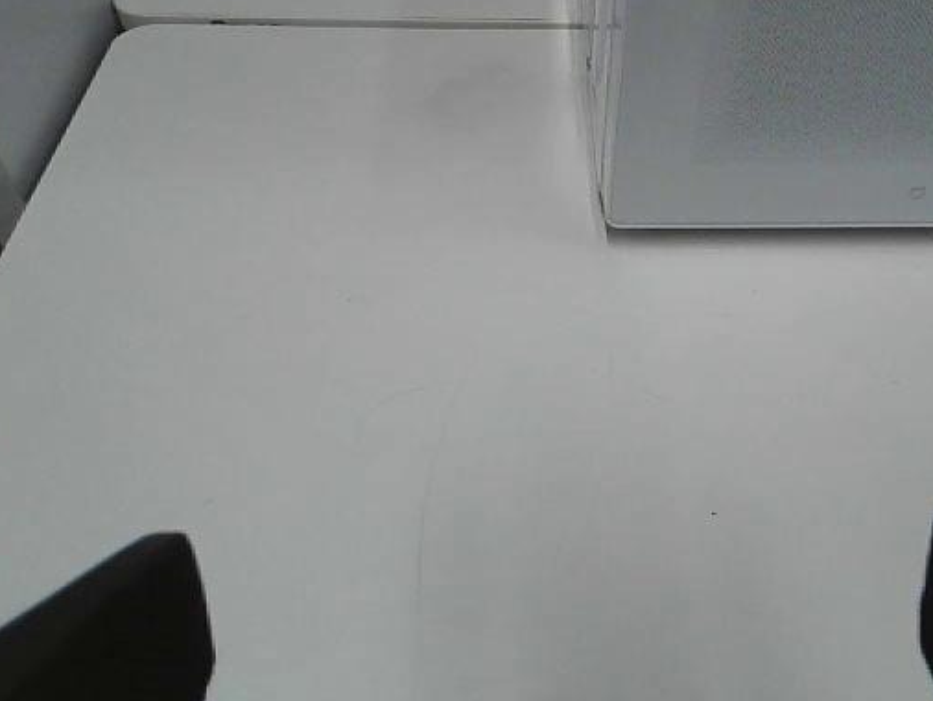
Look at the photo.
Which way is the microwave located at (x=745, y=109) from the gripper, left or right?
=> Relative to the gripper, the microwave located at (x=745, y=109) is on the right.
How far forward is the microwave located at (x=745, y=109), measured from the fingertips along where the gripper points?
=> The forward offset of the microwave located at (x=745, y=109) from the gripper's fingertips along the gripper's axis is 39.5 cm.
